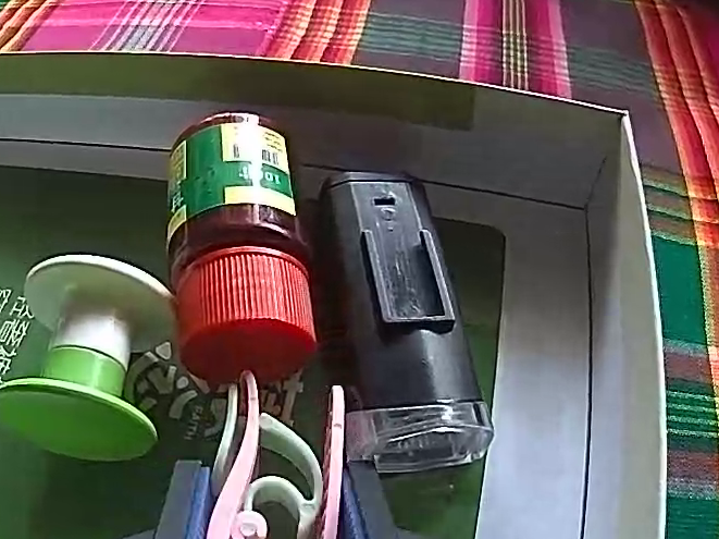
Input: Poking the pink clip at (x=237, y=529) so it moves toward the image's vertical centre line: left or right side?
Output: left
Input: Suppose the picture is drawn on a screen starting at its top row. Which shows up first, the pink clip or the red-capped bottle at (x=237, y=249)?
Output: the red-capped bottle
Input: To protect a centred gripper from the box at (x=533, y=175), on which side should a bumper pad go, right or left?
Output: right
